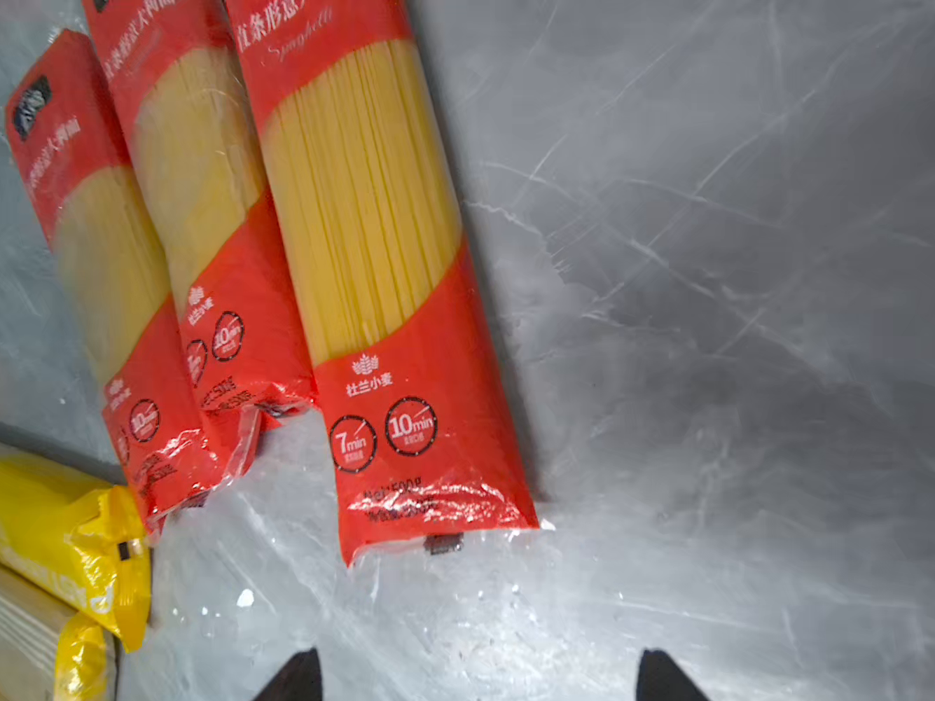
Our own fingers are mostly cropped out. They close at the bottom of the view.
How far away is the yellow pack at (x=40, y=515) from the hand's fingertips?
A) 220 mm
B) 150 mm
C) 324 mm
C

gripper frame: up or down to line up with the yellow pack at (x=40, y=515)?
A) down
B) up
A

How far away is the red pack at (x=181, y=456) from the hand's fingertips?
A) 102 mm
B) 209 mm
B

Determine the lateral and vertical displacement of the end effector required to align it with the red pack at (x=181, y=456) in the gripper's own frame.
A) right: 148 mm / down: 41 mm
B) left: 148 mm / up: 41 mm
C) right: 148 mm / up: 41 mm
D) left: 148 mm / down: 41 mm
D

